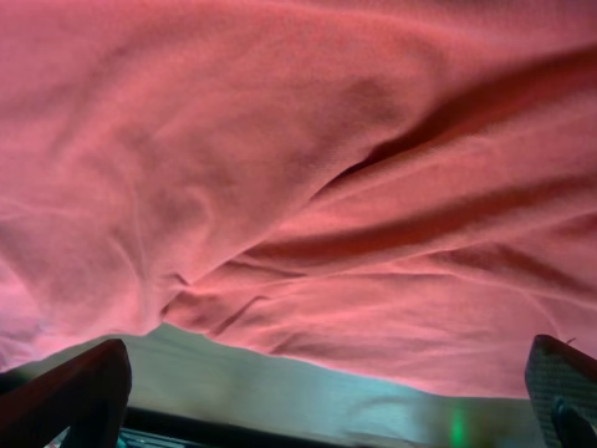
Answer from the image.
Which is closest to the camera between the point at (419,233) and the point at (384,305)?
The point at (419,233) is closer.
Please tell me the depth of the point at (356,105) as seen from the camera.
That's 16.3 centimetres.
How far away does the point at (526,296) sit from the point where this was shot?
It's 20.1 centimetres away.
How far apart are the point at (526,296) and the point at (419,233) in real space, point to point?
I'd say 6.9 centimetres.
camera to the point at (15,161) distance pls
Estimated at 23.7 centimetres.
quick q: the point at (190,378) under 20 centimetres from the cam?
no
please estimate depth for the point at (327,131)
About 17.4 centimetres.
